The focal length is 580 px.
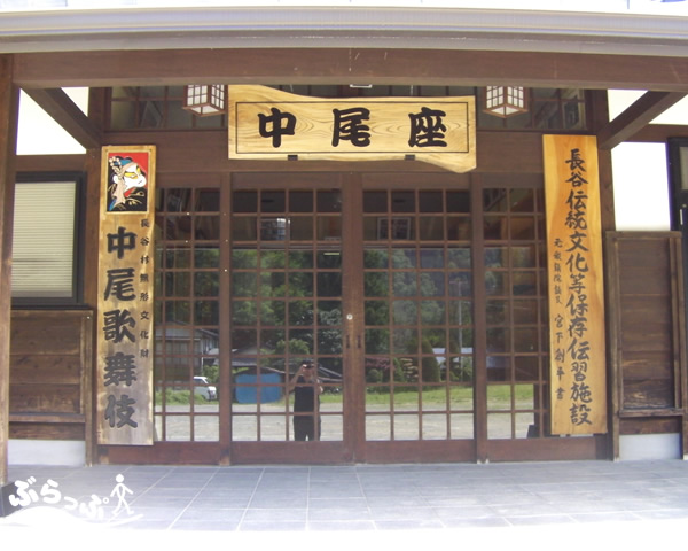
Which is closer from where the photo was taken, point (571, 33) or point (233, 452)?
point (571, 33)

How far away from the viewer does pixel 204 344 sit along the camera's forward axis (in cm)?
592

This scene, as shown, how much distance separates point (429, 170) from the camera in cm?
600

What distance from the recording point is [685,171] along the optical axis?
20.0 feet

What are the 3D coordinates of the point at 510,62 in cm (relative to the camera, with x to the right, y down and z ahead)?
(125, -159, 434)

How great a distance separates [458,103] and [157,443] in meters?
4.46

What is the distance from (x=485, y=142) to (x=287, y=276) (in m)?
2.46

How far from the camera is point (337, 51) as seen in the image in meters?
4.30

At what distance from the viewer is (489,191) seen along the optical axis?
6090 millimetres

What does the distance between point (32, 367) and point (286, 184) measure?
3.12m

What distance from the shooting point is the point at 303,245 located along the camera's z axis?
19.7 ft

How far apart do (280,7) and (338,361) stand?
11.1 feet

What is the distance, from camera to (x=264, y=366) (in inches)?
235

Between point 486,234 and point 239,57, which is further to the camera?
point 486,234

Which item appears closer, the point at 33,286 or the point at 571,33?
the point at 571,33

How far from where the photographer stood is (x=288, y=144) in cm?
553

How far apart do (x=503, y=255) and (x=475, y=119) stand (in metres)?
1.42

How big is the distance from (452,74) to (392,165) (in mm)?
1709

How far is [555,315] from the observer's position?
586cm

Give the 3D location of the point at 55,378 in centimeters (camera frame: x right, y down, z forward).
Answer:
(-285, 101, 574)

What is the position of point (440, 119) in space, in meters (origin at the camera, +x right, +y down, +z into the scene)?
(0.94, -1.51, 5.63)
